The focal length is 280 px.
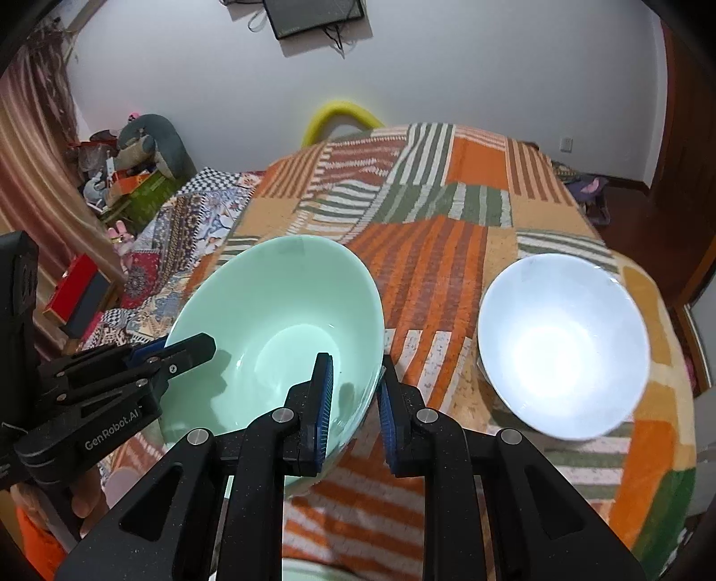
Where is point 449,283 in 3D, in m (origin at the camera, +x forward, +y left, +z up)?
(0.232, -0.086, 0.012)

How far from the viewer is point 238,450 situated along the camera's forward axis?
6.5cm

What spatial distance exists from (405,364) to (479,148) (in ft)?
1.621

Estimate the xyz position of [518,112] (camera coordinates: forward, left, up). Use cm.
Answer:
(97.0, -85.1, 92.9)

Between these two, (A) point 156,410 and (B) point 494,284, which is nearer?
(A) point 156,410

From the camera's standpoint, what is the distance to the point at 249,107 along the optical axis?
1096 mm

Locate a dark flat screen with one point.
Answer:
(313,16)

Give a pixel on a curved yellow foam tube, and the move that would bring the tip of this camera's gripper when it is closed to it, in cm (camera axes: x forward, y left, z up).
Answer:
(340, 108), offset (96.1, 4.9, 92.7)

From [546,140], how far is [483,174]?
1.226m

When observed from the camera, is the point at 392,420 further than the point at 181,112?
No

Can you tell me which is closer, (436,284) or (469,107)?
(436,284)

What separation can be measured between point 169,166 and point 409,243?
58.77 inches

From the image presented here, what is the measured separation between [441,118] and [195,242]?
47.69 inches

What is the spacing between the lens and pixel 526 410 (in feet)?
0.431

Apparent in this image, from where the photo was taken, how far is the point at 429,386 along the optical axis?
18.5 cm

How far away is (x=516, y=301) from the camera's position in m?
0.188

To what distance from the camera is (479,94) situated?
0.955m

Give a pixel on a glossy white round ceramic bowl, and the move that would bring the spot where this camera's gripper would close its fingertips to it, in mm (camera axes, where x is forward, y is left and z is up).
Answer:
(564, 349), offset (45, -174, -7)

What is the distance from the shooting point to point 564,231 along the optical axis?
272 mm

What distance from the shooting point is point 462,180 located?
409mm
